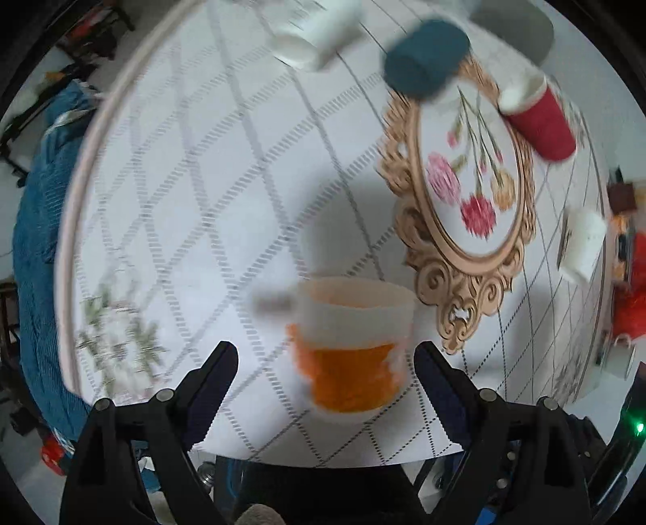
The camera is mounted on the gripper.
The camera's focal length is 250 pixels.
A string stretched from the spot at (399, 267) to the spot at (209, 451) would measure 11 inches.
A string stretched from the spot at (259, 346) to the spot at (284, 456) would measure 5 inches.
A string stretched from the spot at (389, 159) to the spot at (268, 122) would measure 5 inches.
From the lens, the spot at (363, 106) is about 8 inches away.
